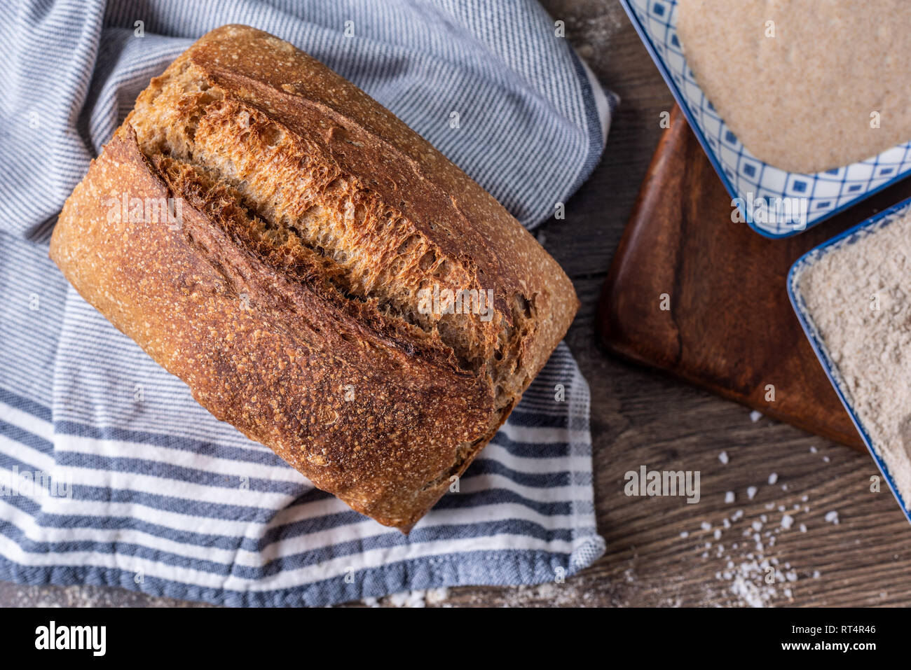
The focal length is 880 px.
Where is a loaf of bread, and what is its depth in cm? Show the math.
Pixel: (312, 273)
Endpoints: (127, 120), (502, 422)
Apparent span = √((502 − 127)² + (422 − 120)²) = 481 px
True span ≈ 22.0 cm
Depth = focal length × true span / apparent span = 880 × 22.0 / 481 = 40.2 cm
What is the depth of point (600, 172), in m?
0.515
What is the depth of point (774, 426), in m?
0.515
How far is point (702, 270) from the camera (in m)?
0.491
